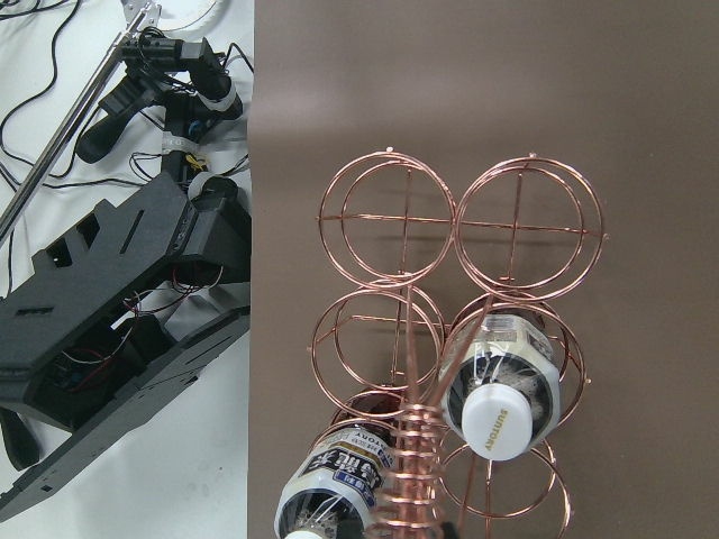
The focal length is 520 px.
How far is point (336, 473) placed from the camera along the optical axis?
308 mm

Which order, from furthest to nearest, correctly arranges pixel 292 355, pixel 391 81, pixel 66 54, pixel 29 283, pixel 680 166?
pixel 66 54 > pixel 29 283 > pixel 292 355 > pixel 391 81 > pixel 680 166

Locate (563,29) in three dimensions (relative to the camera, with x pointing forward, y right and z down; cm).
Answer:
(42.6, 16.6, -19.9)

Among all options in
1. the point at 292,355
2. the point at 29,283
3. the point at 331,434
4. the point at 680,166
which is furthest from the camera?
the point at 29,283

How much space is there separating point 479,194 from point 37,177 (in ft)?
1.767

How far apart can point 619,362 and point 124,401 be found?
440 millimetres

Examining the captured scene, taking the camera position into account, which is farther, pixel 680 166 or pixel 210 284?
pixel 210 284

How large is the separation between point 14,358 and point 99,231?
14.2 cm

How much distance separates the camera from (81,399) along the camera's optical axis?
545mm

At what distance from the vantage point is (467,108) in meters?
0.448

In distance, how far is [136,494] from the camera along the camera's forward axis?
26.06 inches

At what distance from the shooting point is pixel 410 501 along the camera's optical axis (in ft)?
0.720

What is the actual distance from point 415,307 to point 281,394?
0.156m

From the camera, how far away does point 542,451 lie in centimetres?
44.1

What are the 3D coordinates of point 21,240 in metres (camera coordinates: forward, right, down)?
(0.702, -0.456, -0.043)

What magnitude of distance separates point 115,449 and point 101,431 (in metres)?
0.161

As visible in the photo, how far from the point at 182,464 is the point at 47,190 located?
1.306ft

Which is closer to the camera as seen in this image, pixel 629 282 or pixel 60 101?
pixel 629 282

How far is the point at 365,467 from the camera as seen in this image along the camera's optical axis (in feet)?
1.046

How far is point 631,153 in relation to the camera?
416mm

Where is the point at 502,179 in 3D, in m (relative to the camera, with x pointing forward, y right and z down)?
(0.442, 0.121, -0.079)

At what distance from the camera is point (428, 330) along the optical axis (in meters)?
0.461

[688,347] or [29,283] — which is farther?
[29,283]
